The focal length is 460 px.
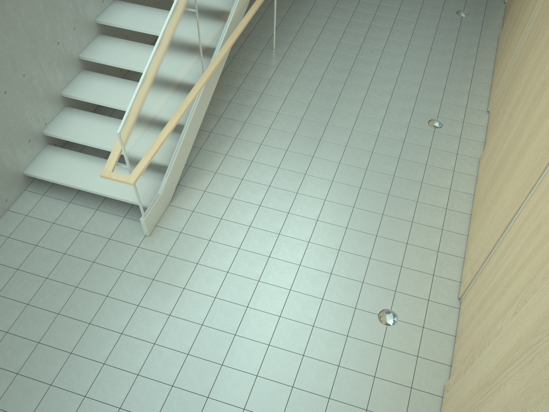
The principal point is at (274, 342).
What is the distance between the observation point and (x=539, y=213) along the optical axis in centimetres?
297

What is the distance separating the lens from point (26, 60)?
14.8 ft

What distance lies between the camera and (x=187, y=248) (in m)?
4.62

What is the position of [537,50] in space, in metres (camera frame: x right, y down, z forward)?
(2.42, -2.69, 4.20)

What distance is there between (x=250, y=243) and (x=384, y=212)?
1513 millimetres

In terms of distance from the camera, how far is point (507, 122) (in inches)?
178

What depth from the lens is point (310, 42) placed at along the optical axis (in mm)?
6597

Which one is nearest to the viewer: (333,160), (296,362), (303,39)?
(296,362)

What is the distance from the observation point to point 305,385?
390 centimetres

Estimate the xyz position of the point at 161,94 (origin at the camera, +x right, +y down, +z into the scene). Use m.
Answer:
(-1.03, -2.26, 4.16)

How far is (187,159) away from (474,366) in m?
3.92

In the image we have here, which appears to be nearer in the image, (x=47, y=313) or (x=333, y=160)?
(x=47, y=313)

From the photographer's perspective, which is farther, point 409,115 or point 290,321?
point 409,115

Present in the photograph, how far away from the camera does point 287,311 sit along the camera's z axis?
4266 millimetres

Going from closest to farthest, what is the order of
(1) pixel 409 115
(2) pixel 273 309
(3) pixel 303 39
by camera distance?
(2) pixel 273 309
(1) pixel 409 115
(3) pixel 303 39

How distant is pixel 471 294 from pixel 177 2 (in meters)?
3.63

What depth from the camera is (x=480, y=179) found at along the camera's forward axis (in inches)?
197

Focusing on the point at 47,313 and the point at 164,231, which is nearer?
the point at 47,313

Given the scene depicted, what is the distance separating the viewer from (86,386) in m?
3.84

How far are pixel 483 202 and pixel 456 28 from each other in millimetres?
4173

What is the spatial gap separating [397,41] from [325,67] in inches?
51.6

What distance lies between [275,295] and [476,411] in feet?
6.95

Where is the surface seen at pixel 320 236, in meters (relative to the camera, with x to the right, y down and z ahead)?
(0.48, -1.11, 4.75)
